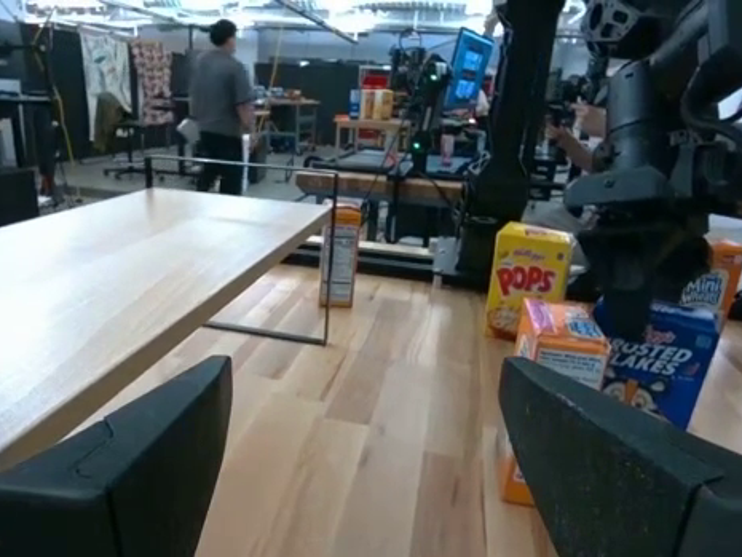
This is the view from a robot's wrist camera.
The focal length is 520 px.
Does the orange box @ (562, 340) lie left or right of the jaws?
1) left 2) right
2
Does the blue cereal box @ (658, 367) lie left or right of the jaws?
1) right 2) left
1
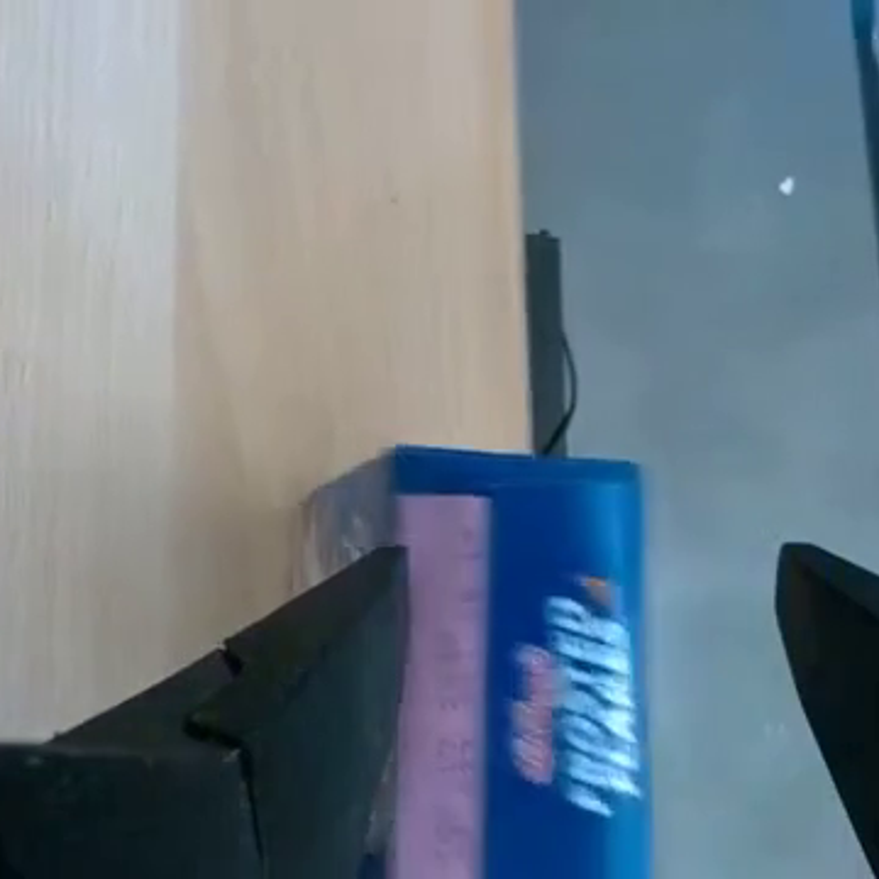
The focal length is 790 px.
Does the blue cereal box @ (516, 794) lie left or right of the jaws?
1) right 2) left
2
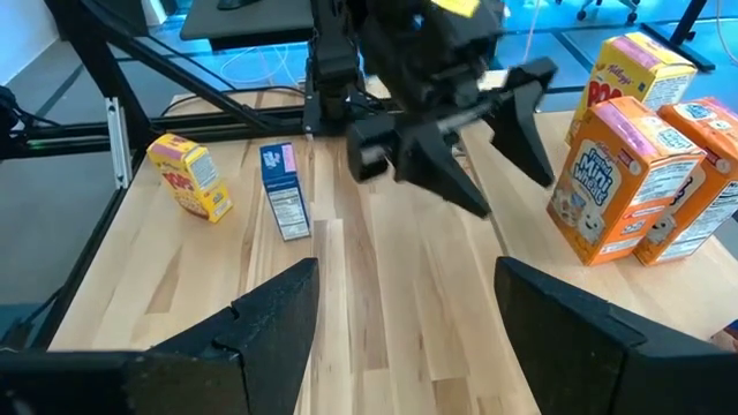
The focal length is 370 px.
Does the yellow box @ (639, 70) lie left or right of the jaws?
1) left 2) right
2
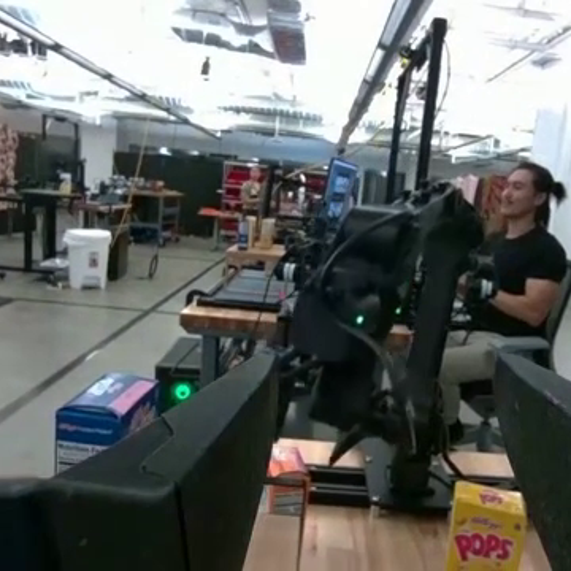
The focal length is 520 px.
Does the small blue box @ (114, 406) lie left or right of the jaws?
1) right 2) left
2
